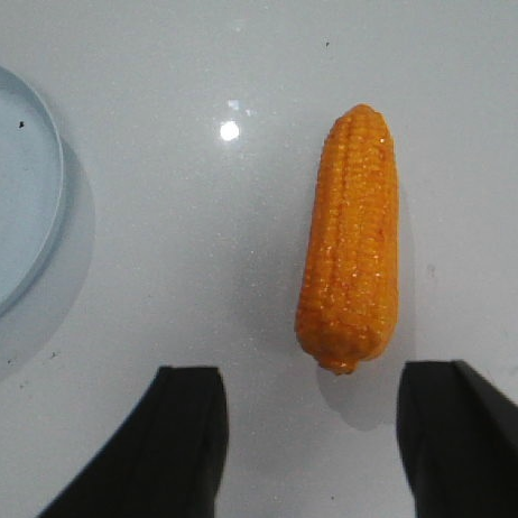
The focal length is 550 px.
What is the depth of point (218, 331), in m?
0.29
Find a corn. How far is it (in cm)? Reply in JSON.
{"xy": [345, 318], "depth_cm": 23.3}
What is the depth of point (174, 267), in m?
0.30
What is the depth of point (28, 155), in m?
0.32
